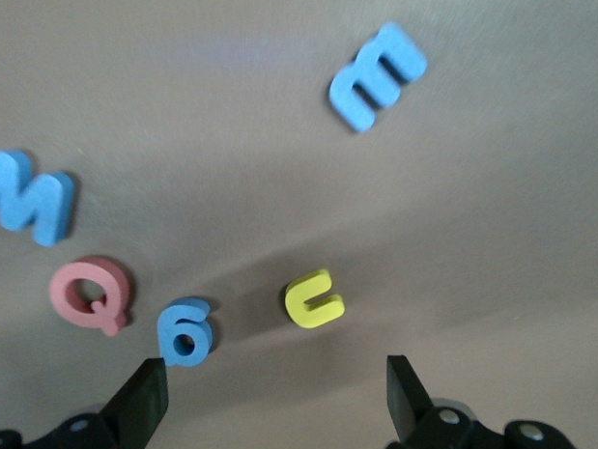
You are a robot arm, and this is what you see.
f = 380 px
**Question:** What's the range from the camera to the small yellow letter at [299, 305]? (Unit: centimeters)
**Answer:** Estimated at 17.1 cm.

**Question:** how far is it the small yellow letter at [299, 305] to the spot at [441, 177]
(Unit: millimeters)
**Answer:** Just about 86 mm.

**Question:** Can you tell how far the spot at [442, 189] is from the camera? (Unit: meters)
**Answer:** It's about 0.165 m away.

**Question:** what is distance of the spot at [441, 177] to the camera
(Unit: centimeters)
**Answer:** Close to 16.3 cm.

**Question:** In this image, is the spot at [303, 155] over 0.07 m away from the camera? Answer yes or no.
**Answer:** yes

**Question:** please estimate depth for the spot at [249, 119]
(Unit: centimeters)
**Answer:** Around 15.6 cm.

